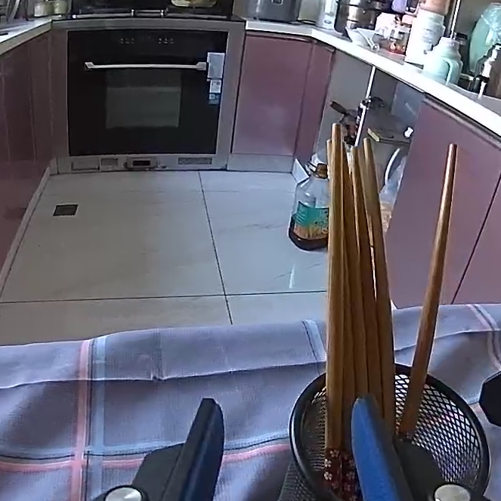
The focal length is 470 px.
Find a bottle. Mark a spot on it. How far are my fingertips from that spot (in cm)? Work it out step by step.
Where the fingertips would meet: pixel (285, 413), depth ~ 13.1 cm
Bottle: pixel (310, 217), depth ~ 180.2 cm
Forward = object depth - fingertip depth = 180.2 - 13.1 = 167.1 cm
Right of the fingertips ~ 9.4 cm
Down from the fingertips ~ -32.6 cm
Distance = sqrt(forward**2 + right**2 + down**2) = sqrt(167.1**2 + 9.4**2 + (-32.6)**2) = 170.5 cm
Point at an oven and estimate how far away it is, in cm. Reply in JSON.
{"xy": [150, 84], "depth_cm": 199.0}
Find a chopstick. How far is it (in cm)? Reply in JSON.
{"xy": [427, 326], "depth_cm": 20.8}
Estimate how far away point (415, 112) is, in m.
1.365
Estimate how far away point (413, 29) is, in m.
1.528
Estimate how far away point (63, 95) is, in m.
1.881
